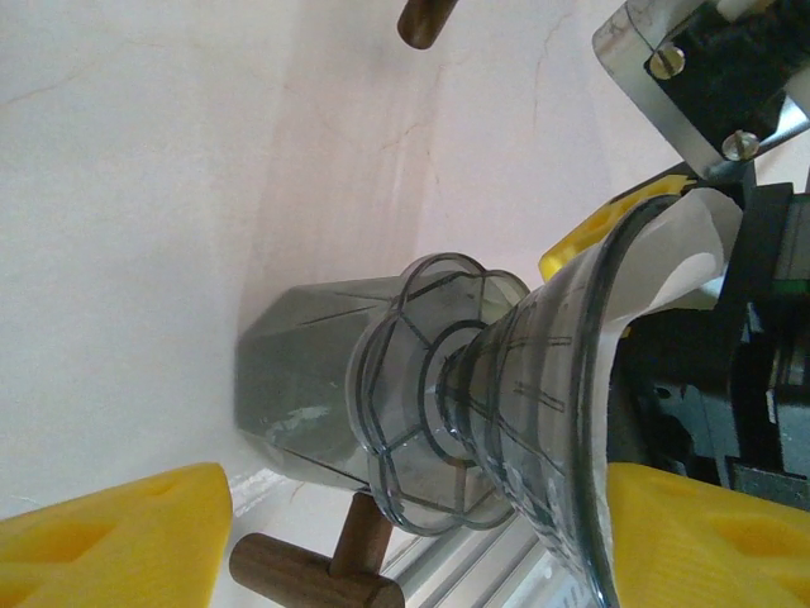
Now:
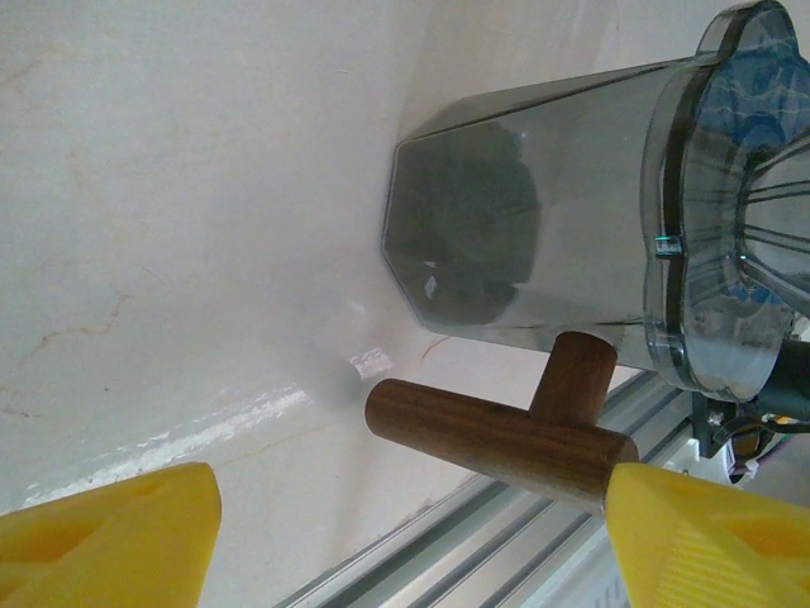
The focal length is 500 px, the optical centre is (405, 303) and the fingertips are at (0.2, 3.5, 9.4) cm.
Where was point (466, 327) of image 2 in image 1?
[308, 480]
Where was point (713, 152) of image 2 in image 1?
[405, 372]
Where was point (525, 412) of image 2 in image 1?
[329, 562]
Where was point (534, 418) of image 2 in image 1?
[331, 569]
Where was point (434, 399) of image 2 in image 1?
[271, 556]
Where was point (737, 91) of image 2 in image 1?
[418, 325]
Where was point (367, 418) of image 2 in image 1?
[231, 573]
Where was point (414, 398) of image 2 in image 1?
[259, 556]
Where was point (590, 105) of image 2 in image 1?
[334, 331]
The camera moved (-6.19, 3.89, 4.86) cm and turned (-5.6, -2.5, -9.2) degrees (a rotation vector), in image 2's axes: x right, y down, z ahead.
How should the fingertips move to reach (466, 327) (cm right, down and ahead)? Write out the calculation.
Same point in image 1: (308, 480)
Lens distortion: small
With the camera's turn undone = (308, 480) rotated by (5.6, 2.5, 9.2) degrees = (311, 410)
Disparity in x = 311 − 466 = -155 px
Pixels from centre = 311 − 405 = -94 px
Depth = (focal length × move right − pixels from centre × move ahead) ÷ disparity = (500 × (-6.19) − (-94) × 4.86) ÷ (-155) = (-3095 − (-456.84)) ÷ (-155) = -2638.16 ÷ (-155) = 17.0 cm
Right of the camera = (x − centre x) × depth ÷ focal length = (466 − 405) × 17.0 ÷ 500 = 2.1 cm
Down from the camera = (y − centre y) × depth ÷ focal length = (327 − 303) × 17.0 ÷ 500 = 0.8 cm
Offset = (right, down, depth) − fingertips = (2.1, 0.8, 17.0) − (0.2, 3.5, 9.4) = (1.9, -2.7, 7.6) cm
Between the fingers? no
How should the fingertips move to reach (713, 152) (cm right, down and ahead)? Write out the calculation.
Same point in image 1: (405, 372)
Lens distortion: small
With the camera's turn undone = (405, 372) rotated by (5.6, 2.5, 9.2) degrees = (420, 324)
Disparity in x = 420 − 713 = -293 px
Pixels from centre = 420 − 405 = 15 px
Depth = (focal length × move right − pixels from centre × move ahead) ÷ disparity = (500 × (-6.19) − 15 × 4.86) ÷ (-293) = (-3095 − 72.9) ÷ (-293) = -3167.9 ÷ (-293) = 10.8 cm
Right of the camera = (x − centre x) × depth ÷ focal length = (713 − 405) × 10.8 ÷ 500 = 6.7 cm
Down from the camera = (y − centre y) × depth ÷ focal length = (152 − 303) × 10.8 ÷ 500 = -3.3 cm
Offset = (right, down, depth) − fingertips = (6.7, -3.3, 10.8) − (0.2, 3.5, 9.4) = (6.5, -6.8, 1.4) cm
Between the fingers? no
